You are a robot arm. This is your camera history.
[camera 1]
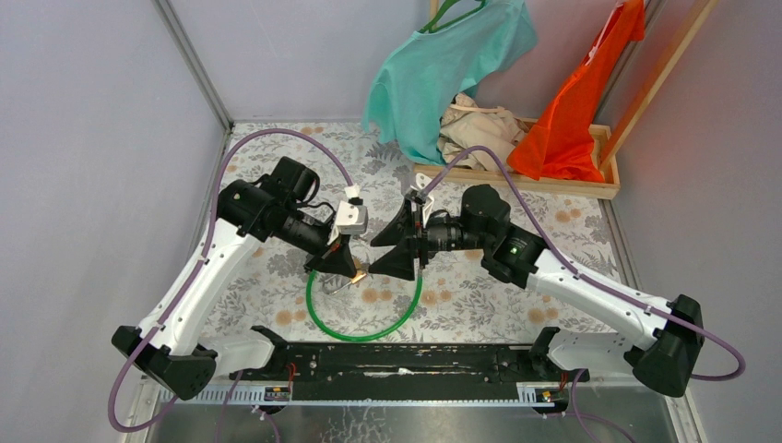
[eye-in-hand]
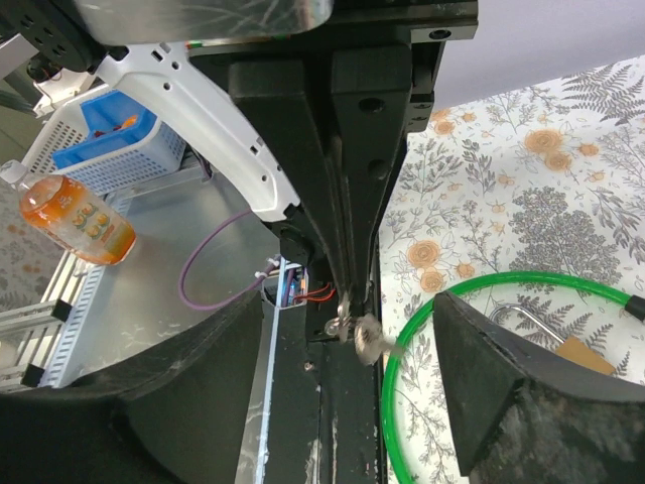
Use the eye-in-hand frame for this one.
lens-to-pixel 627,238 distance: 0.432 m
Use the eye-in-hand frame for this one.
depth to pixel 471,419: 0.101 m
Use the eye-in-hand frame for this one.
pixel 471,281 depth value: 0.465 m
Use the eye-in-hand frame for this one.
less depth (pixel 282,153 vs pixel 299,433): pixel 282,153
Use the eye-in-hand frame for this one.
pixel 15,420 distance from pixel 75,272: 0.828 m
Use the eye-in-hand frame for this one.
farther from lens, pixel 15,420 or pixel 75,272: pixel 75,272
